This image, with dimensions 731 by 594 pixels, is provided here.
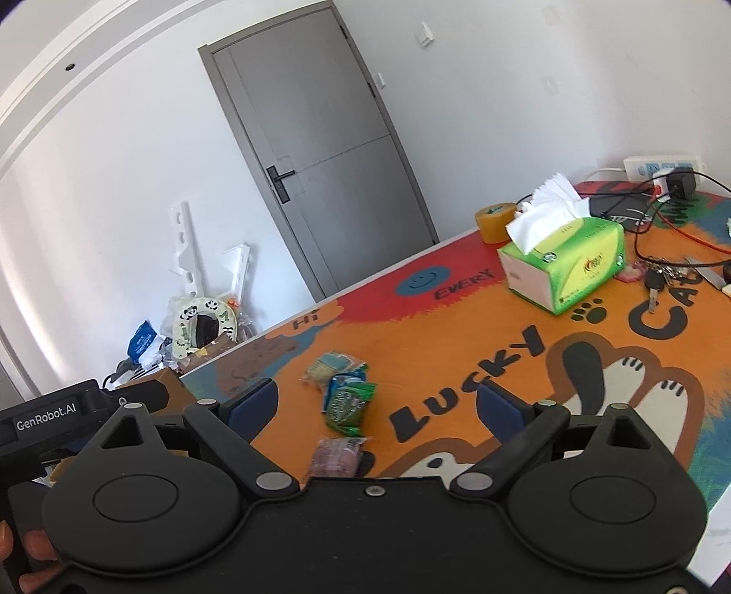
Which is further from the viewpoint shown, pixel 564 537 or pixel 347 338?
pixel 347 338

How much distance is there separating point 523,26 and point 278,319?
186.2cm

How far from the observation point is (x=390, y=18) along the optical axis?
1073mm

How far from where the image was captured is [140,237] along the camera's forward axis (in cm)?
162.3

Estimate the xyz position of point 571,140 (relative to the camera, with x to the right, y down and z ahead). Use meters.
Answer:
(0.490, -0.405, 0.679)

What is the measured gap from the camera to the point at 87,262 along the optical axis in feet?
5.115

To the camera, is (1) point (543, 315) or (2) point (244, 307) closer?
(1) point (543, 315)

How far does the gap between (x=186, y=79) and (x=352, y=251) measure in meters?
1.464

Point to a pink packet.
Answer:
(336, 457)

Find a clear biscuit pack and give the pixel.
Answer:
[332,366]

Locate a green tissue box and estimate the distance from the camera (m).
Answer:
[567,265], 0.291 m

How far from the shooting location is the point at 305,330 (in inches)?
21.39

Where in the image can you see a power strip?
[663,165]

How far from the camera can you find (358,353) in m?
0.414

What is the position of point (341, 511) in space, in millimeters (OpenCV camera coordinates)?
(-6, 35, 50)

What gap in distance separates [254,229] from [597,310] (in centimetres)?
179.5

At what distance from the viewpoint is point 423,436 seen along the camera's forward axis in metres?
0.257

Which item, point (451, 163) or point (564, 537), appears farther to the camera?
point (451, 163)

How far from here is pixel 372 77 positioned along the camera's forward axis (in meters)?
1.642

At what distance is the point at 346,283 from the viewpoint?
2024 millimetres

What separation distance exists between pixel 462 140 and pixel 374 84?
84.9cm

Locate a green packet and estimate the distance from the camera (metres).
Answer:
(350, 407), 0.277 metres
